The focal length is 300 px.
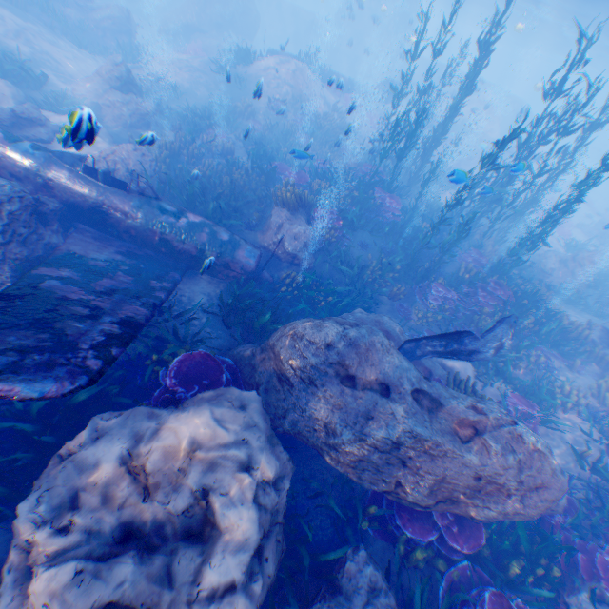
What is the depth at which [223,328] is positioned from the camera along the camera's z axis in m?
7.85

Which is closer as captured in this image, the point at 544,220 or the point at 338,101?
the point at 544,220

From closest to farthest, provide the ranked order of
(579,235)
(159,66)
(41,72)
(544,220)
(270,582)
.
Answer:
(270,582) → (544,220) → (41,72) → (159,66) → (579,235)

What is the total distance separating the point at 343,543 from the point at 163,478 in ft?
12.3

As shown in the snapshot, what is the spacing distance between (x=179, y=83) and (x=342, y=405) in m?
21.0

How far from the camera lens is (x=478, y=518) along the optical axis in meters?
5.48

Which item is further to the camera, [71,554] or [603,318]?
[603,318]

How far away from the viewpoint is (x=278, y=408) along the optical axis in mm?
5957

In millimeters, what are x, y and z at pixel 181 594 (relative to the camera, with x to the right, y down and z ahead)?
(-1313, 3087, 3244)

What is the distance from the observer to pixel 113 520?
3.75 m

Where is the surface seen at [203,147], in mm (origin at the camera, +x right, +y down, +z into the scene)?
(-4875, -7576, 14648)

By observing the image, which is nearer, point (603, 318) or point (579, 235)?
point (603, 318)

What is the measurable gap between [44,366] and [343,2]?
5181cm

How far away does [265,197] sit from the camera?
12352 mm

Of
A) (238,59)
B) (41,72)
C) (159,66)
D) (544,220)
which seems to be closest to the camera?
(544,220)

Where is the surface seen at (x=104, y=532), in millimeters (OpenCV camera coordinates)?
(-2394, 2723, 3639)

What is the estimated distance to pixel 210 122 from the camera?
17141mm

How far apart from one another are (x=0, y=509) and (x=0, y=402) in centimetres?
186

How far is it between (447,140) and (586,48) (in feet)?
56.6

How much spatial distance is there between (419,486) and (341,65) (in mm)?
45783

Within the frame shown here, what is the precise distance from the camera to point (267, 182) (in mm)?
13844

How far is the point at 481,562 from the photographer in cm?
620

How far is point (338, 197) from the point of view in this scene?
12422mm
